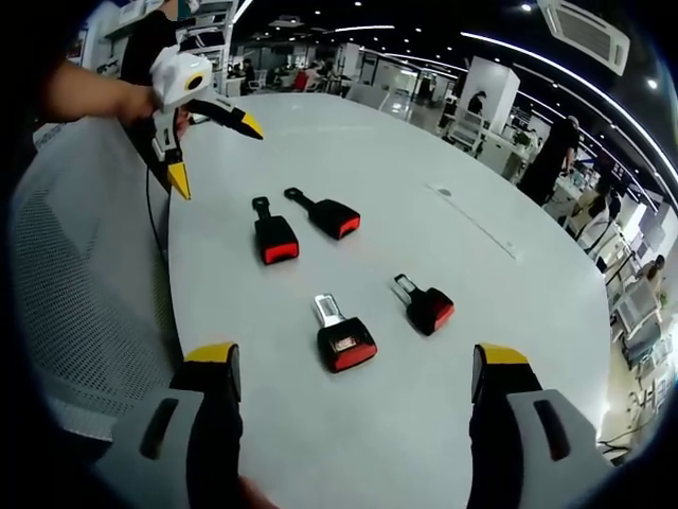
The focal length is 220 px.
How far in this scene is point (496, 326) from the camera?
287 millimetres

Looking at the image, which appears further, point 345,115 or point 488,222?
point 345,115

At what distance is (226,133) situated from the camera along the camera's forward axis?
2.212 feet

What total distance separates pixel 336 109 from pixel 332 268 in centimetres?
116.0

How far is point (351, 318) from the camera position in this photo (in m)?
0.24

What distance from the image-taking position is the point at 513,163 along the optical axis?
2506 mm

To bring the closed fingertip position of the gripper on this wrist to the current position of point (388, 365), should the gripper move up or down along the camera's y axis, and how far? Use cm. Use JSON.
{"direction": "down", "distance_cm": 6.2}

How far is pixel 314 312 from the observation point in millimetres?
257

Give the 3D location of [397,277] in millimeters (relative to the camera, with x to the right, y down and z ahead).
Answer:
(74, 34, 318)

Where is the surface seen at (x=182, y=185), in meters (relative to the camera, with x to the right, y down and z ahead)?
(-0.201, -0.084, 0.213)

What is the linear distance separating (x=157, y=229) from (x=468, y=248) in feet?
2.00

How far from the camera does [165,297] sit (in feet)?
0.74

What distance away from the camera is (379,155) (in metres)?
0.66

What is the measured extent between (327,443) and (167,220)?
1.402 feet

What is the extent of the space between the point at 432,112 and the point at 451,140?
1.90 m

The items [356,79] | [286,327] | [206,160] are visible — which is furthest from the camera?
[356,79]

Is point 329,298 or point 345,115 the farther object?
point 345,115

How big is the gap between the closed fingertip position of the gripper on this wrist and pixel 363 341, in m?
0.10

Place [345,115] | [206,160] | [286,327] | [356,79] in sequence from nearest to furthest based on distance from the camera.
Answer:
1. [286,327]
2. [206,160]
3. [345,115]
4. [356,79]

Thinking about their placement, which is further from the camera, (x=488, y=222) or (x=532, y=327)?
(x=488, y=222)

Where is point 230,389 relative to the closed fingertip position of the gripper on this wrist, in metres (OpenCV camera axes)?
(-0.050, -0.008, -0.057)

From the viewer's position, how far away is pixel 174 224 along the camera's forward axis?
1.013ft

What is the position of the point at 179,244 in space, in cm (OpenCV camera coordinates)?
(-26.3, -1.5, 28.3)

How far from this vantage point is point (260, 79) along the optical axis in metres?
3.93

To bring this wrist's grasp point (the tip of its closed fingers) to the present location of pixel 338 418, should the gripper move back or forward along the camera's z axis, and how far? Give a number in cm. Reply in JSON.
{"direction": "forward", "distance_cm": 4.9}

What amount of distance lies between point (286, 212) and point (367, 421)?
0.34 m

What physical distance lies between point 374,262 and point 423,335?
13.1cm
